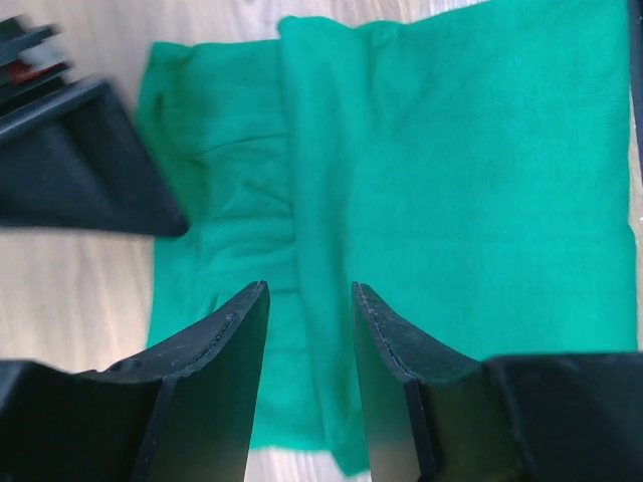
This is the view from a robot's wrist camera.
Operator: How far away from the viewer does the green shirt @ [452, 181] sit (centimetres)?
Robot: 20 cm
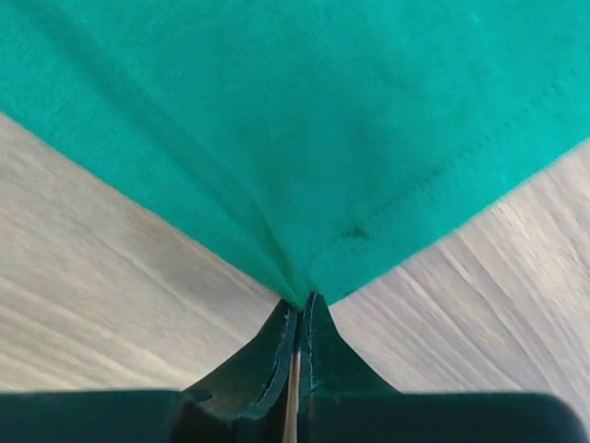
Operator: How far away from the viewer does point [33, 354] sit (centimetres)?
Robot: 16 cm
